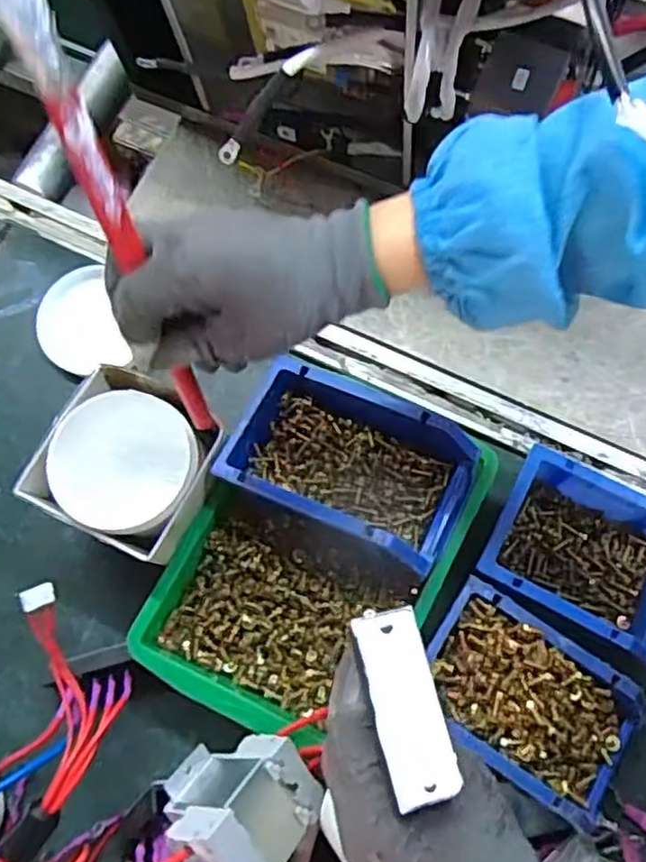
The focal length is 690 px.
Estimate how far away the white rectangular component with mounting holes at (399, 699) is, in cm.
31.5
